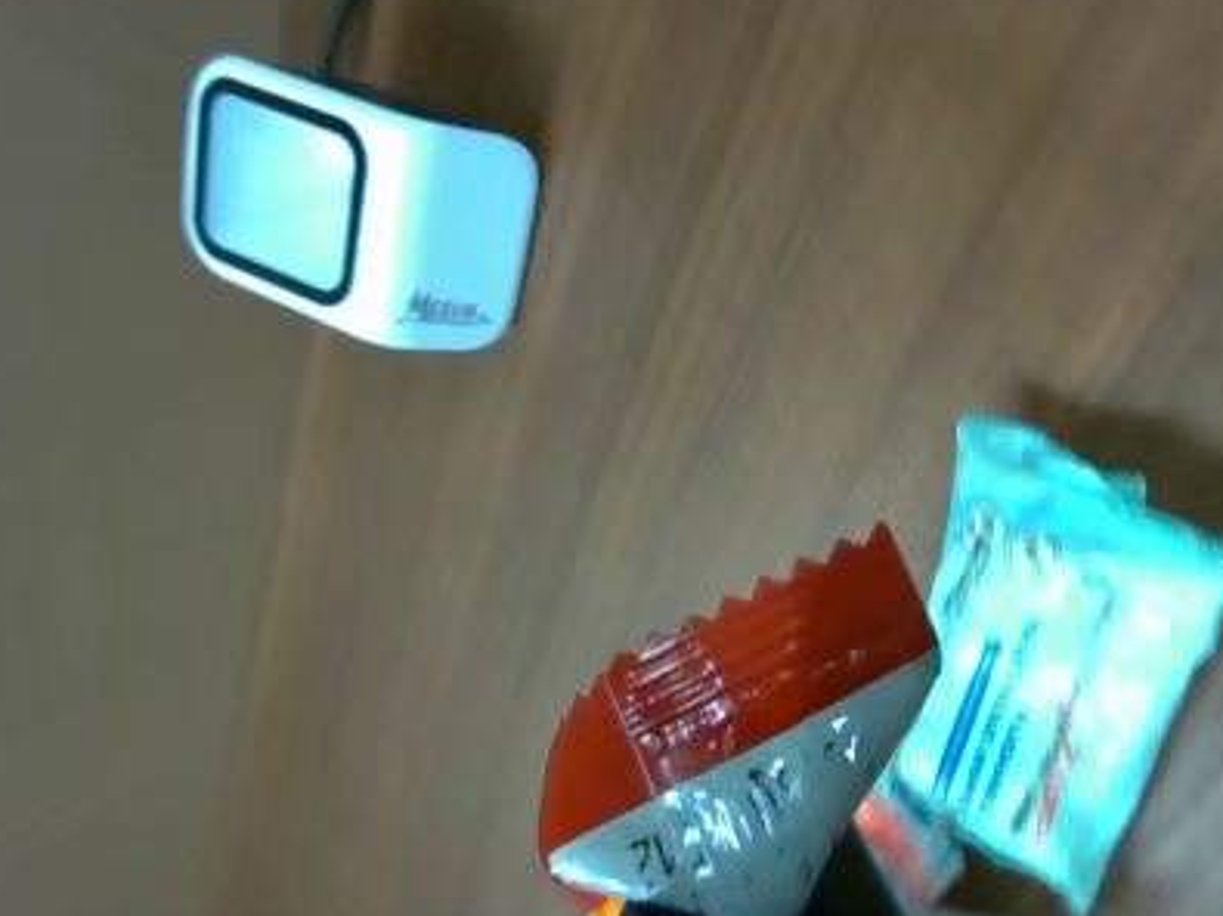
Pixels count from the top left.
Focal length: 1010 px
To grasp the white barcode scanner at (357, 202), the gripper must open about 8.9 centimetres.
At its longest, the white barcode scanner at (357, 202) measures roughly 14.0 centimetres.
The depth of the white barcode scanner at (357, 202) is 37.6 centimetres.
